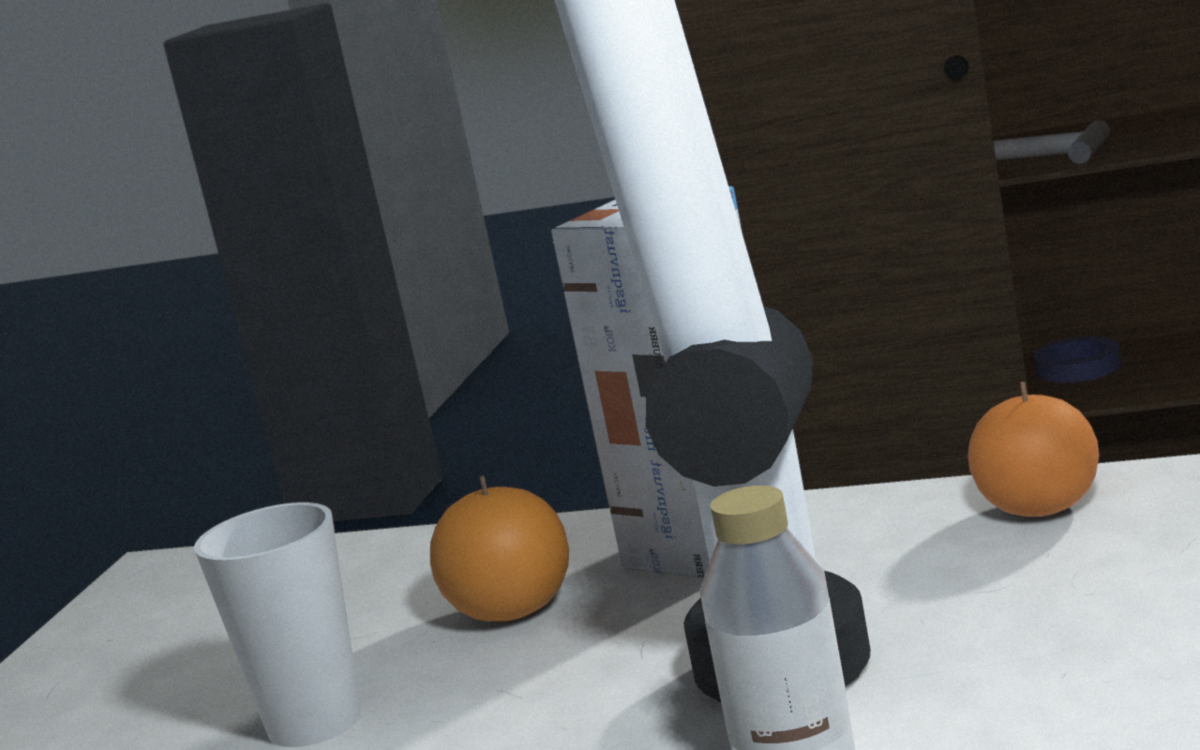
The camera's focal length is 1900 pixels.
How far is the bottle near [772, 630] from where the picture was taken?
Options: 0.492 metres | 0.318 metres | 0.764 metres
0.764 metres
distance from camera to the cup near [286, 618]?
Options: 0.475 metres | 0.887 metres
0.887 metres
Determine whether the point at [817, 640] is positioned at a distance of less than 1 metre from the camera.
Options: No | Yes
Yes
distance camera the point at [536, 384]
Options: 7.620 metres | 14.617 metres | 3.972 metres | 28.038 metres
3.972 metres
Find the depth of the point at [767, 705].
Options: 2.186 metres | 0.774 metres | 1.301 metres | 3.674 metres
0.774 metres
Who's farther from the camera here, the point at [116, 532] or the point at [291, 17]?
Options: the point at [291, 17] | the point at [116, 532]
the point at [116, 532]
